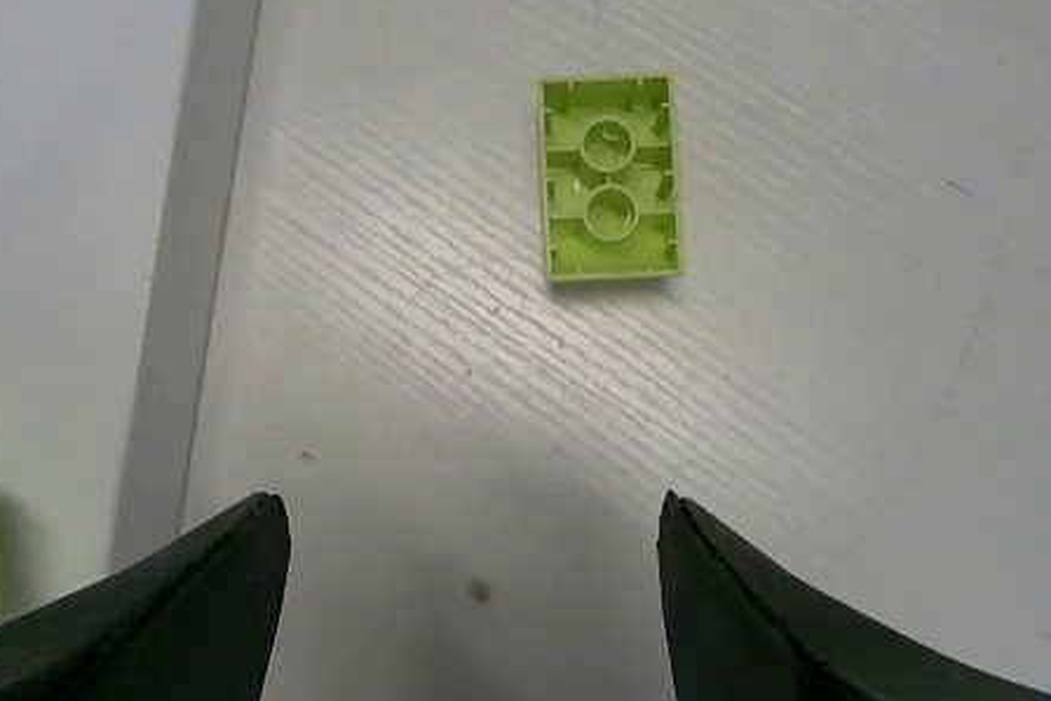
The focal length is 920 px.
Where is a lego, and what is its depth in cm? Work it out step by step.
Location: (611, 193)
Edges: (604, 77), (615, 278)
Apparent size = √((615 − 604)² + (278 − 77)²) = 201 px
Actual size ≈ 4.7 cm
Depth = focal length × actual size / apparent size = 920 × 4.7 / 201 = 21.5 cm
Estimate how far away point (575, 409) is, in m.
0.233
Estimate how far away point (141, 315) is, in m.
0.235
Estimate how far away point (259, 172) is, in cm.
23.7
